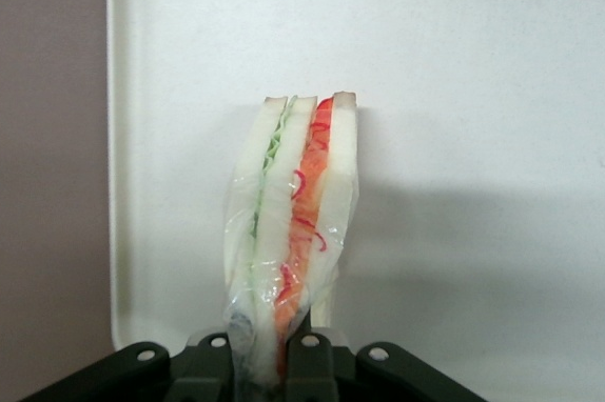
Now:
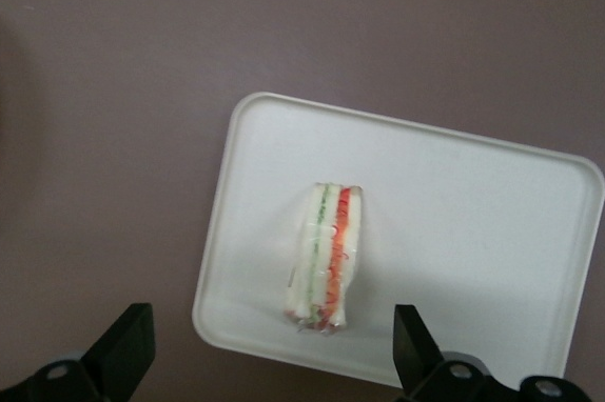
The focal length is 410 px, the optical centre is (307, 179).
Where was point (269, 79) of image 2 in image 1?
out of view
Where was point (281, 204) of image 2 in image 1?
[226, 139]
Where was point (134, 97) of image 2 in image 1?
out of view
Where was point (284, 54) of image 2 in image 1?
out of view
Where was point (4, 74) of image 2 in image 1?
out of view
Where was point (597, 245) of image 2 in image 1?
out of view
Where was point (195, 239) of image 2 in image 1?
[97, 218]
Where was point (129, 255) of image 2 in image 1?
[0, 257]
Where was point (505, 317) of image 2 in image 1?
out of view
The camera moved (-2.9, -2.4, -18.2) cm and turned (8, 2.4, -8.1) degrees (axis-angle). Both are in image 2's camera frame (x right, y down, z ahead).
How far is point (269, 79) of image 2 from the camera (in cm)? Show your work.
Match in image 1: out of view, so can't triangulate
Estimated depth ~ 41.9 cm
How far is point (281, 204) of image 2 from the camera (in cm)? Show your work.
Match in image 1: (226, 139)
Lens distortion: small
Without the rotation = (226, 139) rotated by (-8, -2.4, 8.1) degrees = (211, 184)
Disparity in x = 211 - 281 = -70 px
Pixels from centre = 211 - 307 = -96 px
Depth = (focal length * move right - pixels from centre * move ahead) / disparity = (410 * (-2.9) - (-96) * (-18.2)) / (-70) = (-1189 - 1747.2) / (-70) = -2936.2 / (-70) = 41.9 cm
